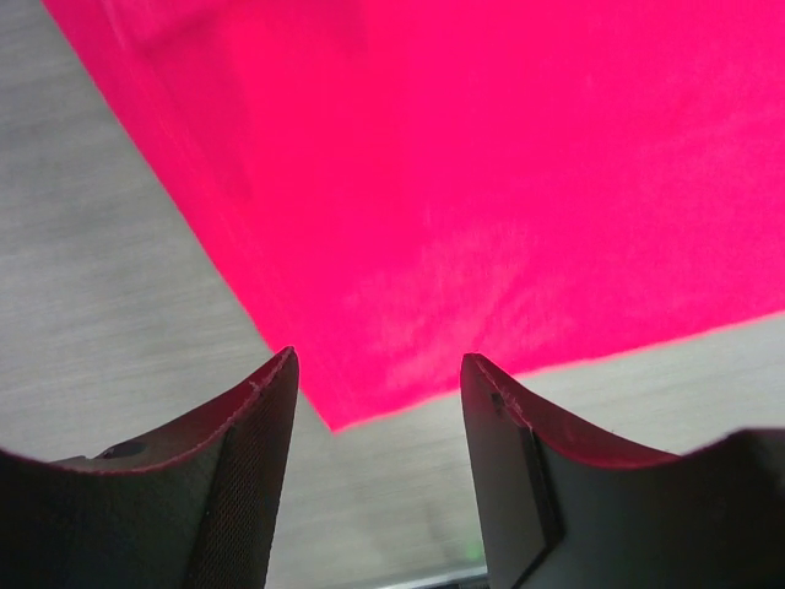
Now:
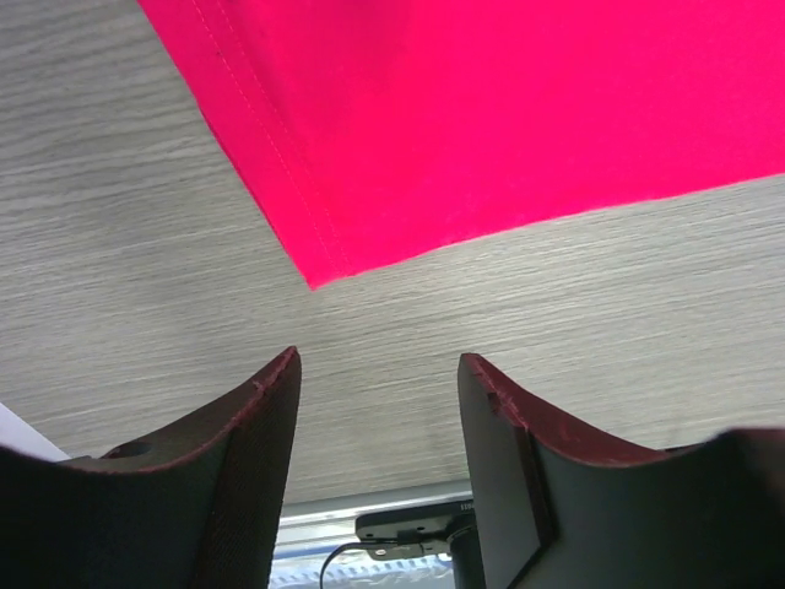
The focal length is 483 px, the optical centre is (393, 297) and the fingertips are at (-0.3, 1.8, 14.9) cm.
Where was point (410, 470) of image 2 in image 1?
[413, 558]
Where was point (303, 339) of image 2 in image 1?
[325, 465]
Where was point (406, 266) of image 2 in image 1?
[405, 411]
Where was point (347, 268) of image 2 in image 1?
[358, 413]
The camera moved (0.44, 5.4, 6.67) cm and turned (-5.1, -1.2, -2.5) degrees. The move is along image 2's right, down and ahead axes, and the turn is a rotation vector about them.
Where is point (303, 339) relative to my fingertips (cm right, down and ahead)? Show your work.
Match in image 1: (325, 465)
Lens distortion: small
With the camera's turn undone = (325, 465) rotated by (5.1, 1.2, 2.5) degrees = (331, 415)
Parallax in y = 415 − 339 = 76 px
Pixels from centre = 415 − 297 = 118 px
Depth = (focal length × move down − pixels from centre × move ahead) ÷ parallax = (483 × 5.4 − 118 × 6.67) ÷ 76 = (2608.2 − 787.06) ÷ 76 = 1821.14 ÷ 76 = 24.0 cm
Right of the camera = (x − centre x) × depth ÷ focal length = (303 − 393) × 24.0 ÷ 483 = -4.5 cm
Down from the camera = (y − centre y) × depth ÷ focal length = (339 − 297) × 24.0 ÷ 483 = 2.1 cm
Offset = (right, down, depth) − fingertips = (-4.5, 2.1, 24.0) − (-0.3, 1.8, 14.9) = (-4.2, 0.3, 9.1) cm
Is that point where the fingertips would close? no
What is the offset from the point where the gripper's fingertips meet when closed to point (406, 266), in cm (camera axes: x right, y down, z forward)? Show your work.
Match in image 1: (405, 411)
Lens distortion: small
With the camera's turn undone = (405, 411) rotated by (5.1, 1.2, 2.5) degrees = (411, 367)
Parallax in y = 367 − 266 = 101 px
Pixels from centre = 367 − 297 = 70 px
Depth = (focal length × move down − pixels from centre × move ahead) ÷ parallax = (483 × 5.4 − 70 × 6.67) ÷ 101 = (2608.2 − 466.9) ÷ 101 = 2141.3 ÷ 101 = 21.2 cm
Right of the camera = (x − centre x) × depth ÷ focal length = (406 − 393) × 21.2 ÷ 483 = 0.6 cm
Down from the camera = (y − centre y) × depth ÷ focal length = (266 − 297) × 21.2 ÷ 483 = -1.4 cm
Offset = (right, down, depth) − fingertips = (0.6, -1.4, 21.2) − (-0.3, 1.8, 14.9) = (0.9, -3.2, 6.3) cm
Is that point where the fingertips would close? no
